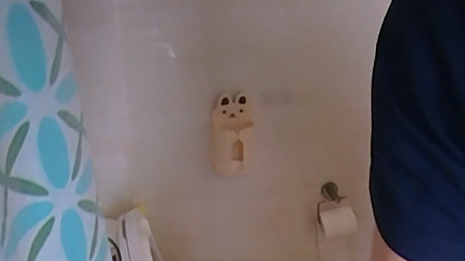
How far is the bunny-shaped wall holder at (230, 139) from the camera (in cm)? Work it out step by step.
Edge pixels: (228, 93), (228, 175)
Actual size ≈ 25.7 cm
Size in the image = 175 − 93 = 82 px
Focal length ≈ 480 px
Depth = focal length × actual size / size in the image = 480 × 25.7 / 82 = 150.4 cm
